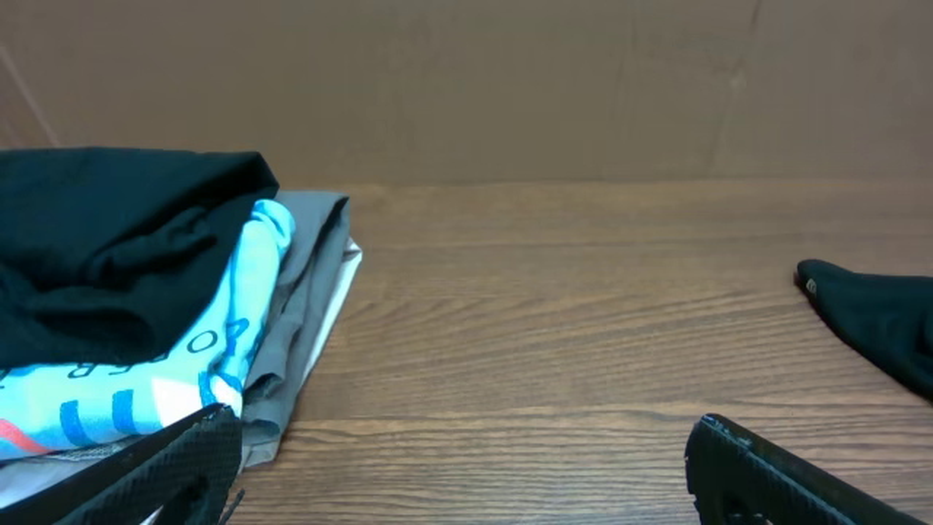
What's the z-distance of the black fabric near (124, 218) from the camera in millimeters?
=> 270
Which side would I find the black fabric near (124, 218) on relative to my fingers, left or right?
=> left
